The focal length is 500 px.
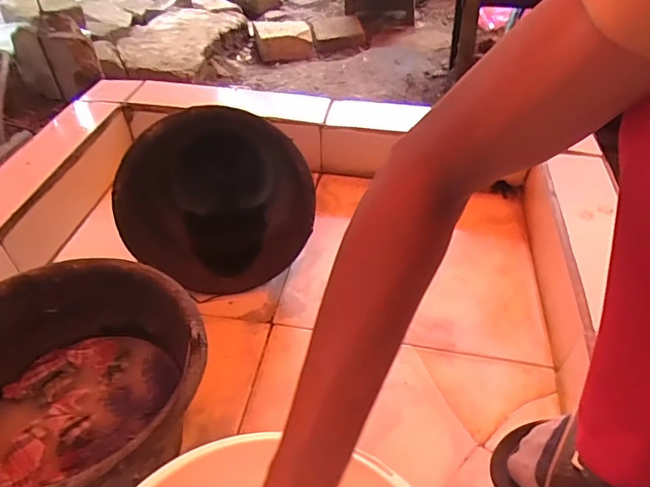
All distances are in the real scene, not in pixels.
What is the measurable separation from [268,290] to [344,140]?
13.72 inches

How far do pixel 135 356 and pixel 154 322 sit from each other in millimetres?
48

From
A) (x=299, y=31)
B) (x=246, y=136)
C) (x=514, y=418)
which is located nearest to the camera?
(x=514, y=418)

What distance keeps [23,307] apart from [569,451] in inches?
22.68

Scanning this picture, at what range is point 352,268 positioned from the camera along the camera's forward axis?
1.019 ft

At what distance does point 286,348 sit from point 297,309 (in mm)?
72

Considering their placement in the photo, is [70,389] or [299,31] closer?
[70,389]

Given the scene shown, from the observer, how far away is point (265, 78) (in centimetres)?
187.6

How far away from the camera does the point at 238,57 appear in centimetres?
189.7

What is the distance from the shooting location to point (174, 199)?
2.560 ft

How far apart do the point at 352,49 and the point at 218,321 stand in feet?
4.969

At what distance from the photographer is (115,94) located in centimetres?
102.6

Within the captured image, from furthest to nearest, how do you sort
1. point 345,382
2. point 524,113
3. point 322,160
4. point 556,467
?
point 322,160
point 556,467
point 345,382
point 524,113

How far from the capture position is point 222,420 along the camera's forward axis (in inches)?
24.64

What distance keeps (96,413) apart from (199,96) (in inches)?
28.14

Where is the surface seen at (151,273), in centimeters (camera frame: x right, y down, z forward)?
(-19.4, 3.4, 55.9)

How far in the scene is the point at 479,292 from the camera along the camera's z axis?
78.8 cm

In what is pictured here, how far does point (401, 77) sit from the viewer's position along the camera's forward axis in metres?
1.677

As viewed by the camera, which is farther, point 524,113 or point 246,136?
point 246,136

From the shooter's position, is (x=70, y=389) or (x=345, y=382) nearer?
(x=345, y=382)

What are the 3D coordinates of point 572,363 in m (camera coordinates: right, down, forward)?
(0.312, 0.152, 0.629)

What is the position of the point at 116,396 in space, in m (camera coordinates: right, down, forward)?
(-0.234, 0.172, 0.559)

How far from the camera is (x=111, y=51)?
158.7cm
